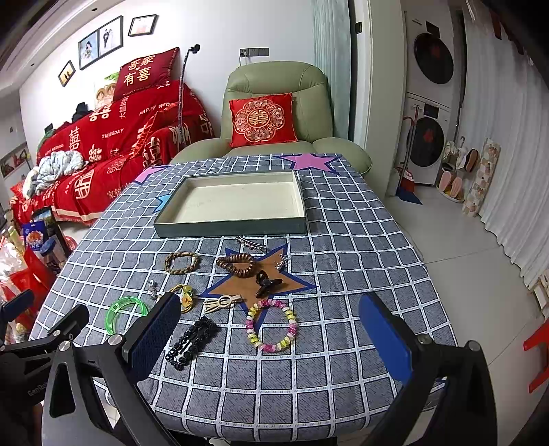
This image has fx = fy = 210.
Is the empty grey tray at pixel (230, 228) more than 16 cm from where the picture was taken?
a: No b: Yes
b
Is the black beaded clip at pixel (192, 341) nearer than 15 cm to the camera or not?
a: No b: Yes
a
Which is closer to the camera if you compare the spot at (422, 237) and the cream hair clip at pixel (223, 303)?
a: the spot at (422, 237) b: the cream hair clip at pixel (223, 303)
b
